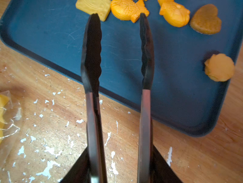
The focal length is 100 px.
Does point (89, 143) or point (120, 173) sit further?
point (120, 173)

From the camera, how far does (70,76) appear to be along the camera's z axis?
16.6 cm

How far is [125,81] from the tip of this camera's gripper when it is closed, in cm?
9.9

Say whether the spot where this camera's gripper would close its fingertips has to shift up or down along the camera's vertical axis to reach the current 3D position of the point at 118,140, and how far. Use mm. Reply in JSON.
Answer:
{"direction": "down", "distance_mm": 25}

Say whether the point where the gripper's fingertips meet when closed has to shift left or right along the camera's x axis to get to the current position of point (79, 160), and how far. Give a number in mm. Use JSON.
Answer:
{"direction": "left", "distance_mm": 30}

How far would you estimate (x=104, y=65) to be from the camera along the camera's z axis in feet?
0.57

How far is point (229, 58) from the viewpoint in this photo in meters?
0.16

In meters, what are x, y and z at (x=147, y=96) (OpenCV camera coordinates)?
(0.019, 0.003, 0.075)

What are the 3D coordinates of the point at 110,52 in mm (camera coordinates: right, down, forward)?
(-20, -63, 175)

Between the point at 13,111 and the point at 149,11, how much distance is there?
27.5 cm

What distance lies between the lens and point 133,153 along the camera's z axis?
0.17 m

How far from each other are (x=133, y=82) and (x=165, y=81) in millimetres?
54

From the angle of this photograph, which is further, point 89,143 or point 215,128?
point 215,128

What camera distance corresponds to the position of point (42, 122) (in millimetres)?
168

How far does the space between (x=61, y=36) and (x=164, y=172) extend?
21.9cm

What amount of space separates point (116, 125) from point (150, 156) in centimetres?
10.8

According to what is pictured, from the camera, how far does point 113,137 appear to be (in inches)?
6.64

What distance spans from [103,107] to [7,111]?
14.2 cm

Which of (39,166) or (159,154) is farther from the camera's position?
(39,166)

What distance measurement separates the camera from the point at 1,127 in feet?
0.50

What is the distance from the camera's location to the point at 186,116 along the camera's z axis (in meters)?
0.17

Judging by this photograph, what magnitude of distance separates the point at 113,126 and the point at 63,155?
0.292ft

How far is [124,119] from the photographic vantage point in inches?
6.75

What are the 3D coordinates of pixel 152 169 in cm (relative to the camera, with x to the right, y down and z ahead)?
(2.3, 5.2, 7.5)

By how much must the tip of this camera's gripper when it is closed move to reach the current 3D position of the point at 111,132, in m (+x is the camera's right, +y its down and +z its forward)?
(-0.016, 0.013, 0.073)
